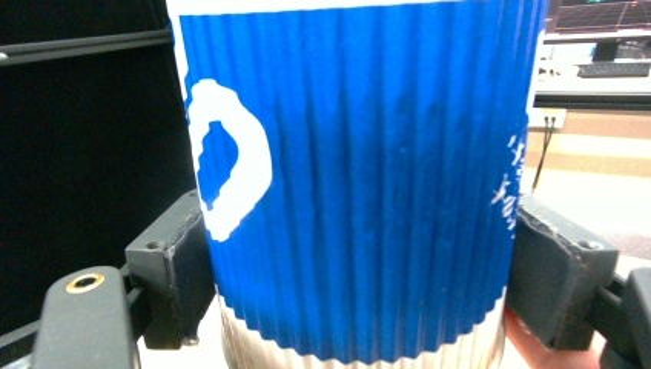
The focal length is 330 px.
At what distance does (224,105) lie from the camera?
1.92 inches

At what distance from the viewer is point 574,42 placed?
135.2 centimetres

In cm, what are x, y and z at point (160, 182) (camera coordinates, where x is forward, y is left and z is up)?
(103.4, 51.0, 0.6)

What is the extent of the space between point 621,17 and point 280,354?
5.874 feet

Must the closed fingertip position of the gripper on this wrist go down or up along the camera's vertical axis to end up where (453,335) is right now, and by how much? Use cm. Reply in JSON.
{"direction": "down", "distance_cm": 2.2}

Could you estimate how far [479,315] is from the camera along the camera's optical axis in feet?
0.206

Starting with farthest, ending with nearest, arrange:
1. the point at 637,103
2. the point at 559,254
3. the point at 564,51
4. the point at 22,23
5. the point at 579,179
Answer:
the point at 564,51 → the point at 579,179 → the point at 637,103 → the point at 22,23 → the point at 559,254

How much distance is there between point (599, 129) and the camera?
45.76 inches

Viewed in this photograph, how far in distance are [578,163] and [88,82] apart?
5.249ft

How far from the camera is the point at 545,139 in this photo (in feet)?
4.052

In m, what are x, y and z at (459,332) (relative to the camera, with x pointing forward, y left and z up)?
(0.062, -0.025, -0.028)

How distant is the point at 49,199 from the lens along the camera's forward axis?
802mm

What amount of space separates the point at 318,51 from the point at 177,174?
1.141 meters

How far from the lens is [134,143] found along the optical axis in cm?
95.3

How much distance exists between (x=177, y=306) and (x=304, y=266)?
1.31 inches

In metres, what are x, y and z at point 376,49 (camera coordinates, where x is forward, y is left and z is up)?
(0.041, -0.006, 0.017)

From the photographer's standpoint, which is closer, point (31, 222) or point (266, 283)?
point (266, 283)

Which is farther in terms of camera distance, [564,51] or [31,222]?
[564,51]

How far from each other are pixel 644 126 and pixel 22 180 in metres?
1.804

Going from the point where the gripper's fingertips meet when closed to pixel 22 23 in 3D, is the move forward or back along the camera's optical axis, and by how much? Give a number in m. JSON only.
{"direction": "forward", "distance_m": 0.616}

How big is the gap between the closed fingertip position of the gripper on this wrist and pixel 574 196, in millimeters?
1507

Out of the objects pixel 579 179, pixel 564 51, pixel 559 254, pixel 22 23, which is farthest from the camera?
pixel 564 51

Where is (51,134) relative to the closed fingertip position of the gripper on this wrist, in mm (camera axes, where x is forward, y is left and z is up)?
(681, 664, 125)

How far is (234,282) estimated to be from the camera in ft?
0.206

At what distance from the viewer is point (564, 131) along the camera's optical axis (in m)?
1.207

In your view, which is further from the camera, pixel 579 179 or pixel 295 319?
pixel 579 179

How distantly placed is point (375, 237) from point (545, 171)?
1.499m
